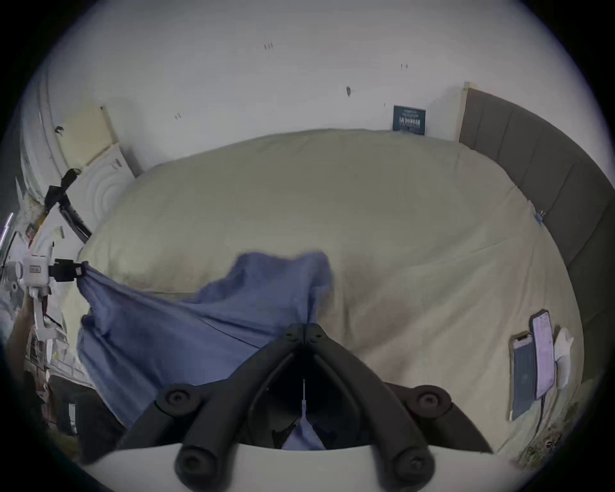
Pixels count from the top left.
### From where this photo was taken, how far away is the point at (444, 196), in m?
About 0.323m.

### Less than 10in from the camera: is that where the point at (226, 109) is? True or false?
False.

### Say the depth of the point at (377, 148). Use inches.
About 20.7in.

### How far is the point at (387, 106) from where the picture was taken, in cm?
About 64.8cm.

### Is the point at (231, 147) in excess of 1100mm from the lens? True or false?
False.

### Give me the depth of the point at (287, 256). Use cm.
About 28.2cm.

